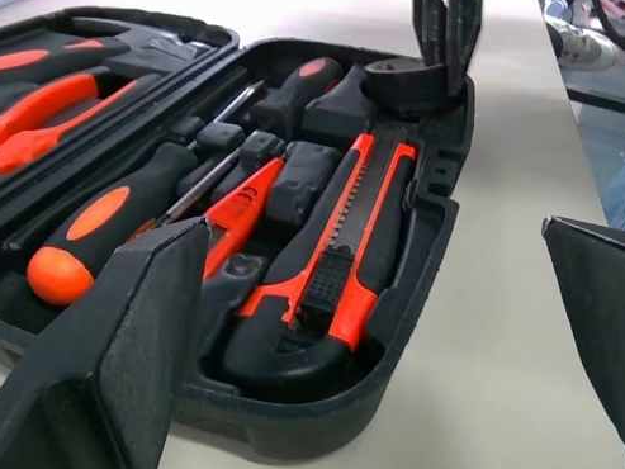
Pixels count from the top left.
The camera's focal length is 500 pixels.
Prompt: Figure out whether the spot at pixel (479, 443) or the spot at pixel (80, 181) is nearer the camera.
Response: Closer: the spot at pixel (479, 443)

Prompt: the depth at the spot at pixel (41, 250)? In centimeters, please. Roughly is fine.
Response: The camera is 16 centimetres from the spot at pixel (41, 250).

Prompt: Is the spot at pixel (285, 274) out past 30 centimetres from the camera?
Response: No

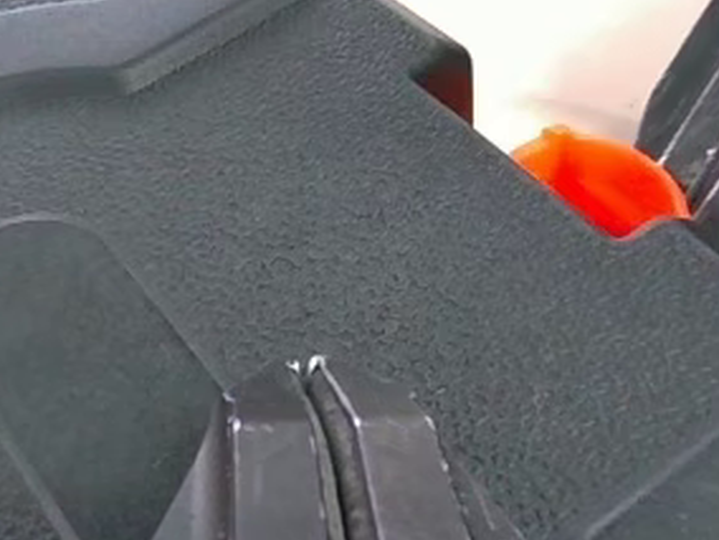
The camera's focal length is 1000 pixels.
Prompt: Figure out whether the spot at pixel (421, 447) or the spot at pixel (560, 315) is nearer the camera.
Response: Closer: the spot at pixel (421, 447)

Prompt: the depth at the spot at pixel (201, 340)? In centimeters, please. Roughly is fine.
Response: The camera is 11 centimetres from the spot at pixel (201, 340).

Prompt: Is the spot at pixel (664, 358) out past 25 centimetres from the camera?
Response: No

